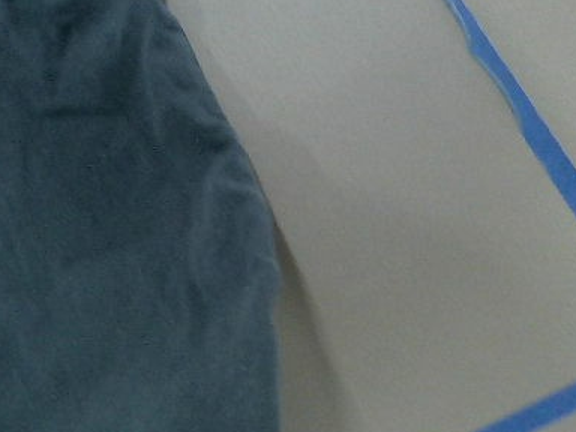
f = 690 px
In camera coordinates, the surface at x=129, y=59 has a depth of 32 cm.
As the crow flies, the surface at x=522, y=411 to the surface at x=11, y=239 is 24 cm.
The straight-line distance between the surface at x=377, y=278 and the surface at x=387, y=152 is 6 cm.
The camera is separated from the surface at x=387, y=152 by 31 cm.
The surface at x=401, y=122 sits 31 cm from the camera.
